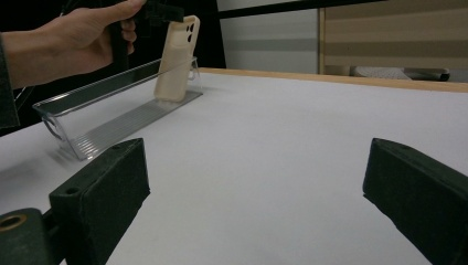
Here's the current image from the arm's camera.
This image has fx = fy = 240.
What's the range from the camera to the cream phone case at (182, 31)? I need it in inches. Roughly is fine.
About 17 inches.
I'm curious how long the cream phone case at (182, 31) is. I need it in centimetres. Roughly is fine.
close to 15 centimetres
